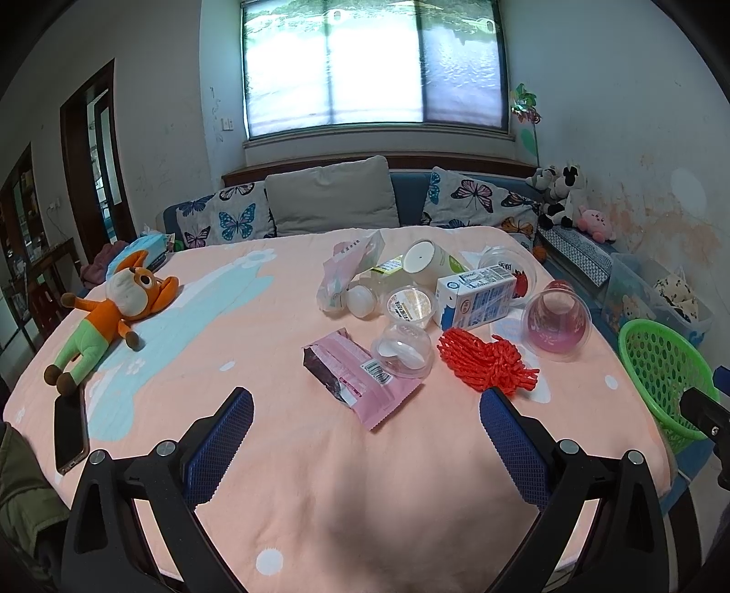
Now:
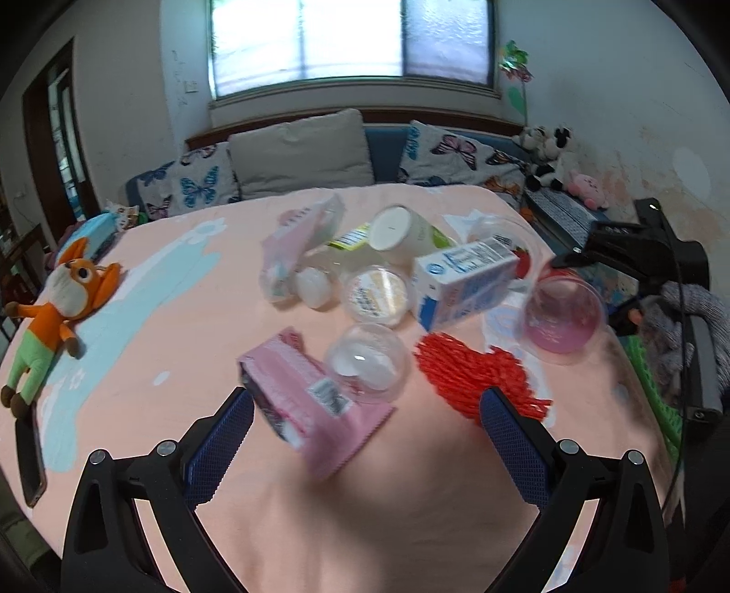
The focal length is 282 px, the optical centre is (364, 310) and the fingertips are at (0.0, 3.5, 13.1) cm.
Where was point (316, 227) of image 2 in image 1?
[364, 255]
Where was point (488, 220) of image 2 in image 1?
[495, 251]
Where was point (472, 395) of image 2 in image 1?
[482, 371]
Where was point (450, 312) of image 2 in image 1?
[465, 319]
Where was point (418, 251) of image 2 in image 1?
[439, 273]
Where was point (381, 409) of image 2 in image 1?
[413, 383]
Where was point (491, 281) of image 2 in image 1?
[495, 296]
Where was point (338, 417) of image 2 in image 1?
[383, 385]
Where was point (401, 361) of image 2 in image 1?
[428, 352]
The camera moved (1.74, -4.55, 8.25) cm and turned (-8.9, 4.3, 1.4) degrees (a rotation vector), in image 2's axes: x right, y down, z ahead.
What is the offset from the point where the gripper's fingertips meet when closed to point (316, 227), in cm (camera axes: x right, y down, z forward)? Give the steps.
In image 1: (364, 255)
Lens distortion: too large to triangulate
Estimated depth ≈ 26.1 cm
Right of the camera ≈ -4.5 cm
Down from the camera ≈ -8.0 cm
From the fingertips = (right, down, depth) − fingertips = (-4.5, -8.0, 26.1) − (0.0, 3.5, 13.1) = (-4.5, -11.5, 13.0) cm
Between the fingers? no
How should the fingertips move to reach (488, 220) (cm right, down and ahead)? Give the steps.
In image 1: (495, 251)
Lens distortion: too large to triangulate
Estimated depth ≈ 27.6 cm
Right of the camera ≈ 13.7 cm
Down from the camera ≈ -9.9 cm
From the fingertips = (right, down, depth) − fingertips = (13.7, -9.9, 27.6) − (0.0, 3.5, 13.1) = (13.7, -13.4, 14.5) cm
Between the fingers? no
